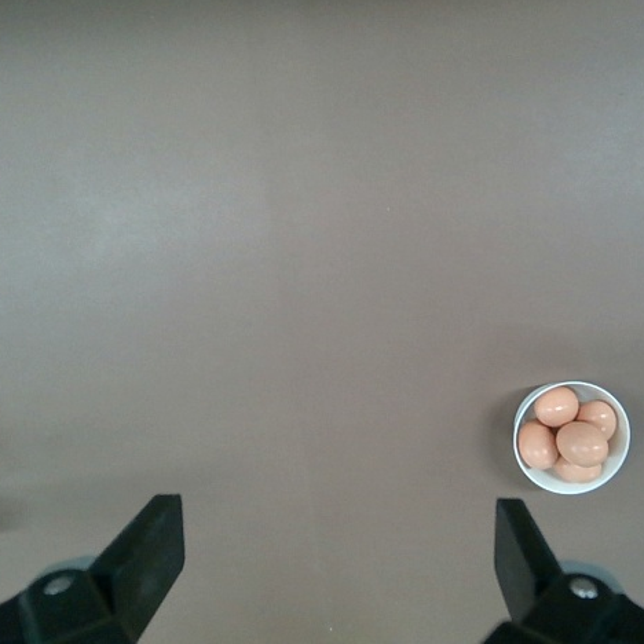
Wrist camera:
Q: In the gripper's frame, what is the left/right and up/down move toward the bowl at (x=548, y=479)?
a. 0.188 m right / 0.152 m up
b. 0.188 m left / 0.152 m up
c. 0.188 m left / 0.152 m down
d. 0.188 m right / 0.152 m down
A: d.
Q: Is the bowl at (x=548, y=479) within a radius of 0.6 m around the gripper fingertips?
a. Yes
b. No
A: a.
